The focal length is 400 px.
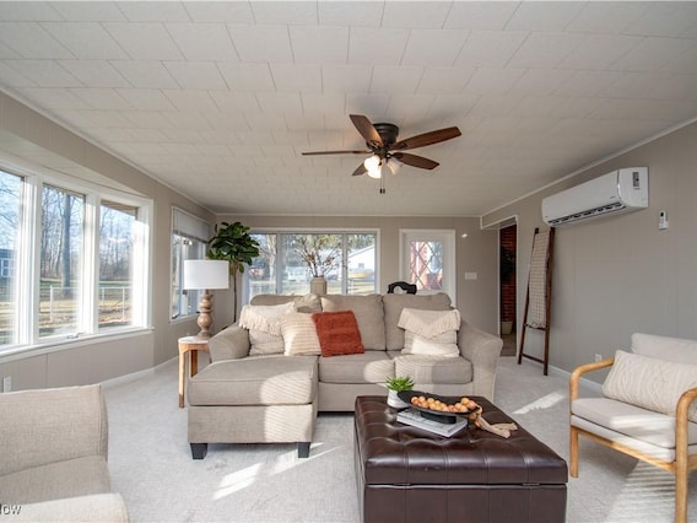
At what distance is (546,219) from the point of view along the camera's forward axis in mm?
4781

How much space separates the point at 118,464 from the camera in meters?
2.37

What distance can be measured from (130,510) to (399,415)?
139 cm

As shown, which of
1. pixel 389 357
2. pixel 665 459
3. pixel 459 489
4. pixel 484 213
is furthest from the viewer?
pixel 484 213

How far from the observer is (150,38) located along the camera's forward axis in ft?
6.67

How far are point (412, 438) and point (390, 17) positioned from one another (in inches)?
76.9

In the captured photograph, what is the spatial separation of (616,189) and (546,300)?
1.78m

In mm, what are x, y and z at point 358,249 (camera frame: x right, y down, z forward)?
(205, -229, 7854)

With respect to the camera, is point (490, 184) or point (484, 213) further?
point (484, 213)

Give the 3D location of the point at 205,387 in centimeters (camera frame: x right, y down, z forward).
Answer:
(-90, 79, 247)

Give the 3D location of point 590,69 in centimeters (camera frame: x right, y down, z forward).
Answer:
(142, -112, 232)

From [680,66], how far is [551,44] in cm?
88

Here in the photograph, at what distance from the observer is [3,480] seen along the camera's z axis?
1.33m

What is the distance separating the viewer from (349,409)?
3.16 m

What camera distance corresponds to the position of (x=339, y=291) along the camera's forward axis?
7.86m

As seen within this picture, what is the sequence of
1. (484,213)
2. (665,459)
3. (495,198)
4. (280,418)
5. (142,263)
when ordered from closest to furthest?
(665,459)
(280,418)
(142,263)
(495,198)
(484,213)

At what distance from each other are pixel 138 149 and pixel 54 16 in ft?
6.63

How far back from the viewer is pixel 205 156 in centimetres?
402

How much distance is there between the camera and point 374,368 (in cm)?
316

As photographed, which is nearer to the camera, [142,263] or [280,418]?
[280,418]

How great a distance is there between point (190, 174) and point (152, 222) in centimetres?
75

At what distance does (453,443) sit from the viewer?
1.74m

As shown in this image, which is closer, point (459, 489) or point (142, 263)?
point (459, 489)
